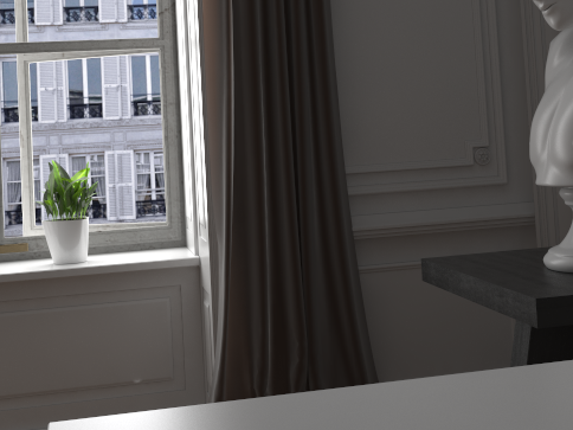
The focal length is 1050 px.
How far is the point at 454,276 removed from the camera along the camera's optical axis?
2.63m

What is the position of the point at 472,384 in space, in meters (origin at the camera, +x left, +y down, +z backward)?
(-0.26, 0.23, -1.51)

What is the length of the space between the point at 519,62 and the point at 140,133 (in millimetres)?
3711

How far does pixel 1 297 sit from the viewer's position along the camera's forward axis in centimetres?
371

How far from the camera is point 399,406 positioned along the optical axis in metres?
1.42

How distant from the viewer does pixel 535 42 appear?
348 centimetres

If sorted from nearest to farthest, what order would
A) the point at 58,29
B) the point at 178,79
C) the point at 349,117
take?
the point at 349,117 < the point at 178,79 < the point at 58,29

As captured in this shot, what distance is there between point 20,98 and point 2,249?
764 mm

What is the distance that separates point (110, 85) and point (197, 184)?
3.30 metres

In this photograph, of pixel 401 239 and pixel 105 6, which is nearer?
pixel 401 239

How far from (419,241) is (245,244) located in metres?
0.63

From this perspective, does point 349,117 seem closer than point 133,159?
Yes

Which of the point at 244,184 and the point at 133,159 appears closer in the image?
the point at 244,184

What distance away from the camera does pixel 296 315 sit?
3345 millimetres

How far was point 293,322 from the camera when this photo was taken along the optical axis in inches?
132

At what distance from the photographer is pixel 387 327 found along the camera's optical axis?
3602mm

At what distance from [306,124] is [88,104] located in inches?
148

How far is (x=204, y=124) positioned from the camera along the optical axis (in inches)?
136

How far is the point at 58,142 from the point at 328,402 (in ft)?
18.4

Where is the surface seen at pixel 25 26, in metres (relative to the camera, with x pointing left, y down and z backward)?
(1.10, -0.79, -4.41)

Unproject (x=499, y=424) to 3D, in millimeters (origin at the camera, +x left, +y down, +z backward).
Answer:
(-258, 251, -1309)

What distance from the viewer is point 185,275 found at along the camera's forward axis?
12.5ft

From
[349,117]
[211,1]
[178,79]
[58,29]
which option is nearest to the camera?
[211,1]
